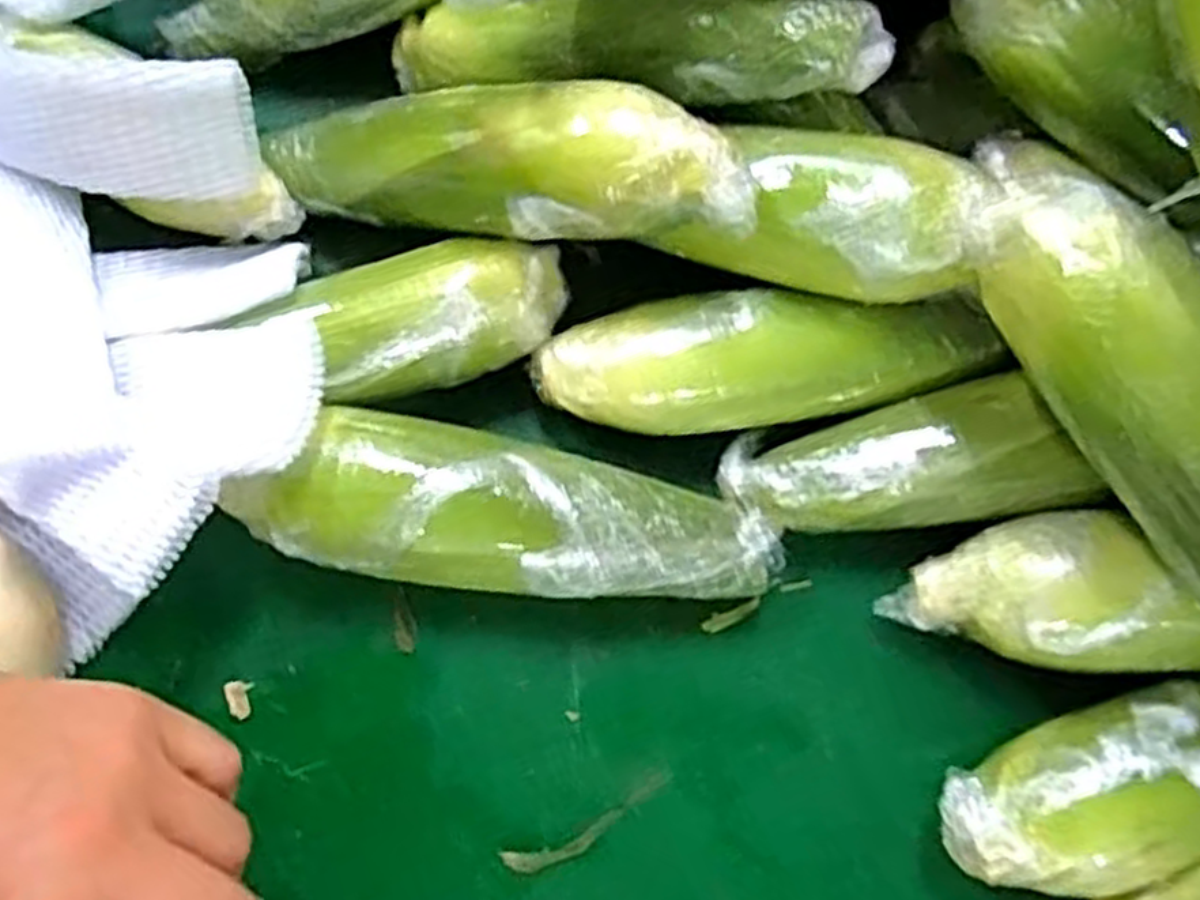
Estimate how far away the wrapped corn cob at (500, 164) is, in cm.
43.5
